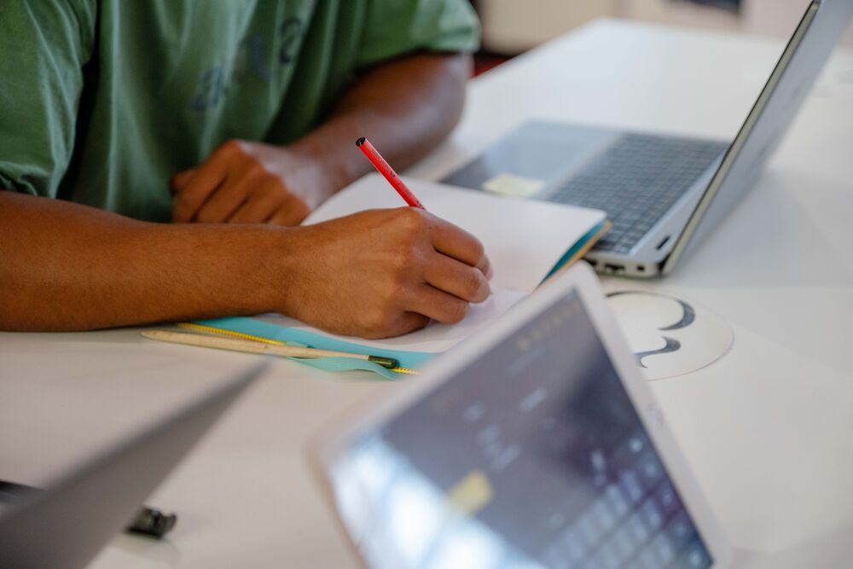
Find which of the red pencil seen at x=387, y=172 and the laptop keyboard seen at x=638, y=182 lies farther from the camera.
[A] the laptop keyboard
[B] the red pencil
[A]
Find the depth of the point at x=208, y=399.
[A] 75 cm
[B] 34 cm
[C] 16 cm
[A]
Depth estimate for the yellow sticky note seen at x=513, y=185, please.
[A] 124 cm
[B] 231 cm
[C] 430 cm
[A]
